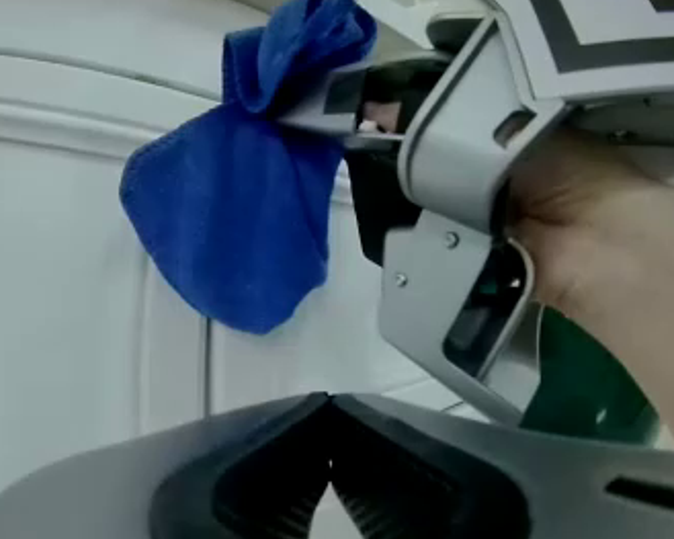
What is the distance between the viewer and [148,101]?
0.146 metres

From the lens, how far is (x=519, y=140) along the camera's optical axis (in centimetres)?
8.2

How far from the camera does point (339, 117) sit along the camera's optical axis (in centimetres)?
12.1

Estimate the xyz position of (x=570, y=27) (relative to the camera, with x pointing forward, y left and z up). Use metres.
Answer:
(0.069, -0.075, 0.076)

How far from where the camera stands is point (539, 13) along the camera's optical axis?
0.238 feet

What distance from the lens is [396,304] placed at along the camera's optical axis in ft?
0.391

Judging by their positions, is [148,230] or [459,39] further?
[148,230]

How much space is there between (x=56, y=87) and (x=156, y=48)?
0.218ft

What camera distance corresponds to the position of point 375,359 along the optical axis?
0.747 feet

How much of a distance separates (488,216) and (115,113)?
189 millimetres

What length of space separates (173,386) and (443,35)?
0.202m

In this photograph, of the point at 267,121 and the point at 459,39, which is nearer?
the point at 459,39

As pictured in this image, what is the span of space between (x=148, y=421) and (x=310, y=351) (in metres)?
0.102

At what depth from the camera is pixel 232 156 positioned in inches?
5.10

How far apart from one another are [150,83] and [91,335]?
145mm

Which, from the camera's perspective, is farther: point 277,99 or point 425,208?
point 277,99

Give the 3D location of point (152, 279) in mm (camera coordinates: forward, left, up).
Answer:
(143, 94, -6)

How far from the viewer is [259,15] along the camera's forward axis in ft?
0.643

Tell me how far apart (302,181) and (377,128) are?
0.045 m

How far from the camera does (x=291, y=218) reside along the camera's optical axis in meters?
0.146

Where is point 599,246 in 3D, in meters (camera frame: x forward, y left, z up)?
(0.097, -0.099, 0.007)
